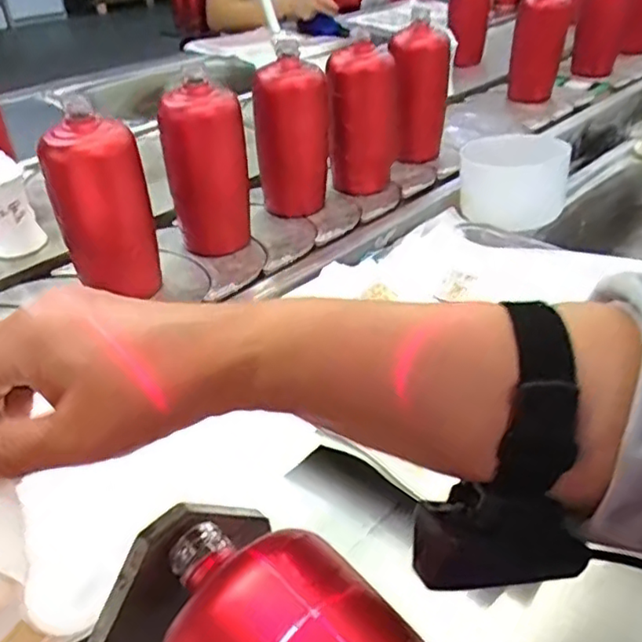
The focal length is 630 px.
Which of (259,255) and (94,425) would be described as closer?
(94,425)

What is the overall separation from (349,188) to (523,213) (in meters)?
0.227

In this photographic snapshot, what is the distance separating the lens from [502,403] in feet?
0.768

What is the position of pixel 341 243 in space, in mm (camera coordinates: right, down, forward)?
(23, -86, 701)

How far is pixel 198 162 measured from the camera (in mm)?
657

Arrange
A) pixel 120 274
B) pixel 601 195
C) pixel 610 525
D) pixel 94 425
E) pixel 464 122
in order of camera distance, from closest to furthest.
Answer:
1. pixel 94 425
2. pixel 610 525
3. pixel 120 274
4. pixel 601 195
5. pixel 464 122

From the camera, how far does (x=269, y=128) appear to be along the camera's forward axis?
0.732 meters

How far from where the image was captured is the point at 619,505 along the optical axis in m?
0.234

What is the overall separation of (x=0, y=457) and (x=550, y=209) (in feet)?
2.276

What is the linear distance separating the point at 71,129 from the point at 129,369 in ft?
1.314

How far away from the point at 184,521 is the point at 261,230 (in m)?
0.524

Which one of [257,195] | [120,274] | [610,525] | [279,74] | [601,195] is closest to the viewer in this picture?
[610,525]

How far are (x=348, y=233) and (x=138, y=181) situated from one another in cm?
25.2

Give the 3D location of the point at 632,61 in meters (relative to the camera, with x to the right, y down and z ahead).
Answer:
(0.772, -0.644, 1.555)

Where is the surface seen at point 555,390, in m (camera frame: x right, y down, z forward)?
(0.086, 0.026, 0.230)

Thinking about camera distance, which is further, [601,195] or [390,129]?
[601,195]

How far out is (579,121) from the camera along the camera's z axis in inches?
45.28

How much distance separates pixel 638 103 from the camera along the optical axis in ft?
3.770

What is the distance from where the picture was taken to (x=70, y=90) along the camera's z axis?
129.9cm

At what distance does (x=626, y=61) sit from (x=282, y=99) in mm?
1237

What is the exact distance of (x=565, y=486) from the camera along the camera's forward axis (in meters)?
0.247

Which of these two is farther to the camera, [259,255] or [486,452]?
[259,255]

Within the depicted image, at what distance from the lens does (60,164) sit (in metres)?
0.542
